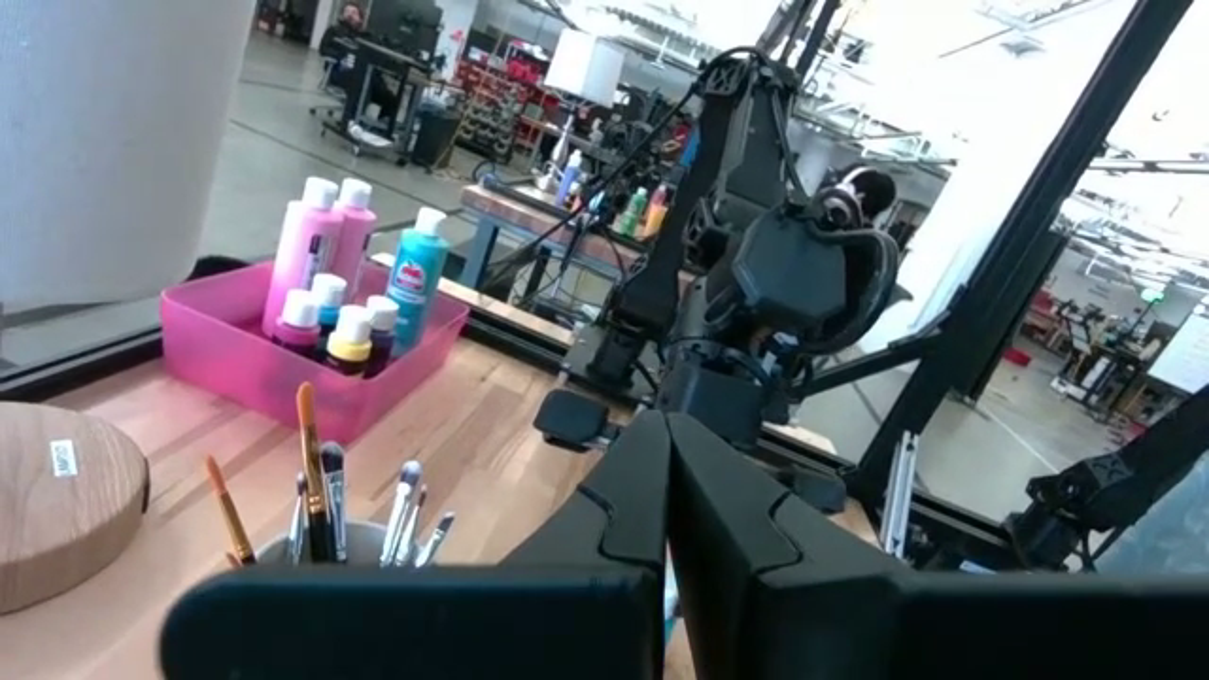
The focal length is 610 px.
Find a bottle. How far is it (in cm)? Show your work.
Pixel: (312, 220)
Edges: (278, 253), (329, 265)
Size in the image = √((329 - 278)² + (265 - 253)²) = 52 px
Physical size ≈ 4.7 cm
Depth = focal length × physical size / size in the image = 610 × 4.7 / 52 = 55.1 cm
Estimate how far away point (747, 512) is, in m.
0.069
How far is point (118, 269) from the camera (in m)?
0.255
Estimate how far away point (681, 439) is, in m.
0.093
